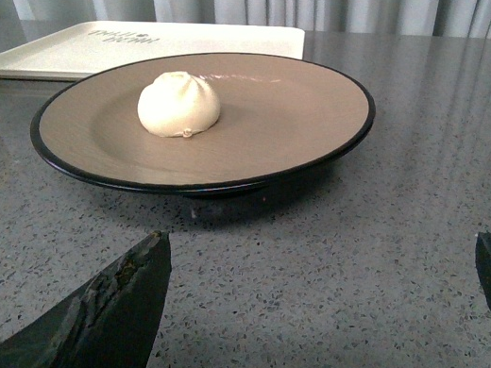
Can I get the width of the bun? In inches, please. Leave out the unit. 2.2
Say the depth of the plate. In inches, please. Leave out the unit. 11.5
